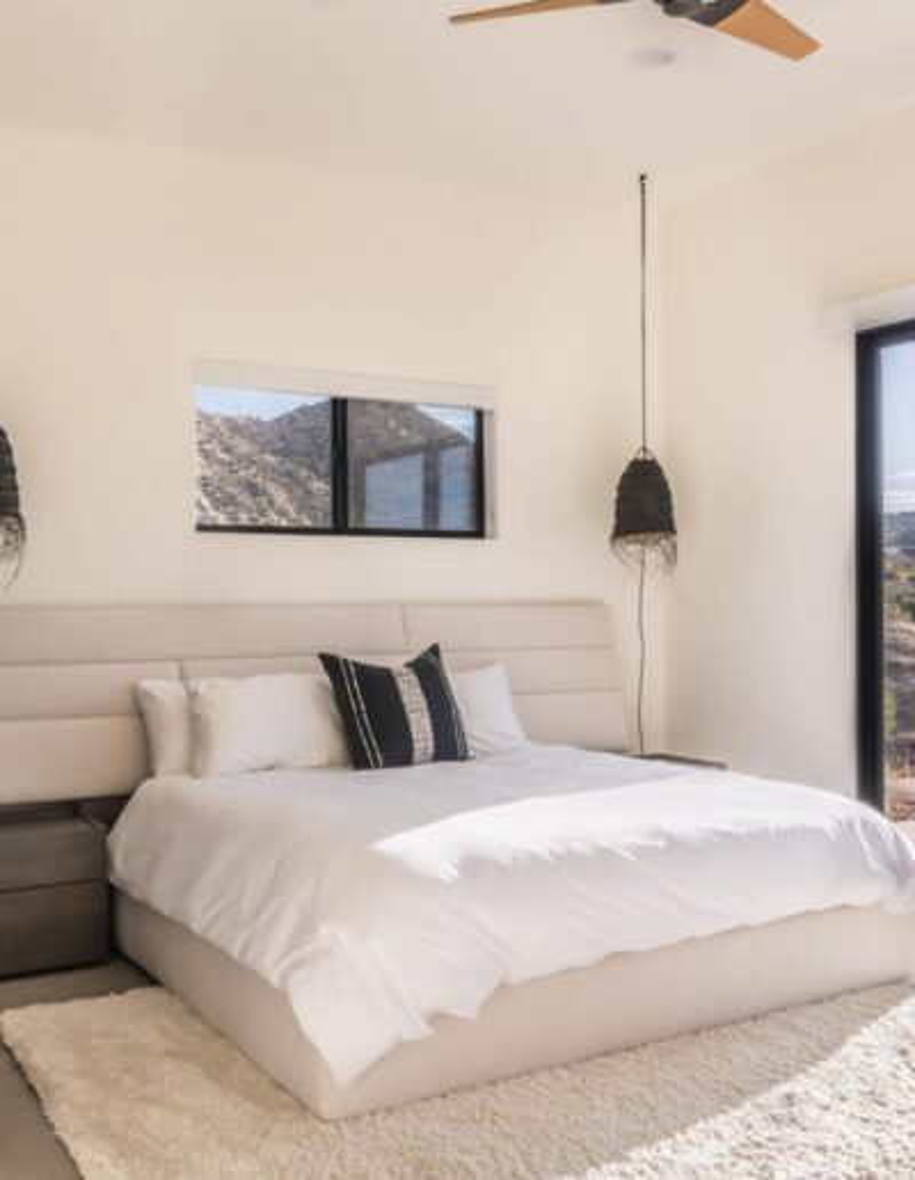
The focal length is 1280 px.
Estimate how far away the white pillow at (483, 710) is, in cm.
460.9
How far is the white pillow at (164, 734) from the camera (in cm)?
425.0
